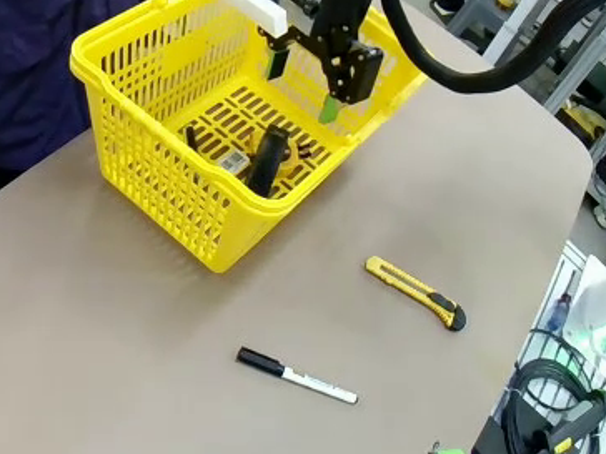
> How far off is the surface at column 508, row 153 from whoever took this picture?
Maybe 97.3 centimeters.
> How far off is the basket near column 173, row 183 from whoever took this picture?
Maybe 56.0 centimeters.
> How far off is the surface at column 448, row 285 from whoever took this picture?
Maybe 76.5 centimeters.
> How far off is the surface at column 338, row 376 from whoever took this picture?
Maybe 63.9 centimeters.
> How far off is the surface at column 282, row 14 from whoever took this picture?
Maybe 55.6 centimeters.
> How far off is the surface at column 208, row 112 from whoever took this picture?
Maybe 77.9 centimeters.
